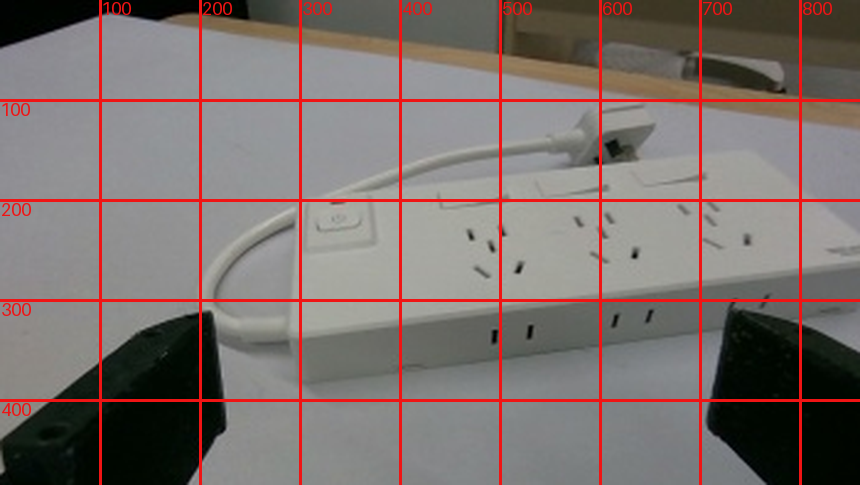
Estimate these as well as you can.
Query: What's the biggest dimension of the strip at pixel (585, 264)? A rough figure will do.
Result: 256 millimeters
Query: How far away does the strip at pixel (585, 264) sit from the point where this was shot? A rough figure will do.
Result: 194 millimeters
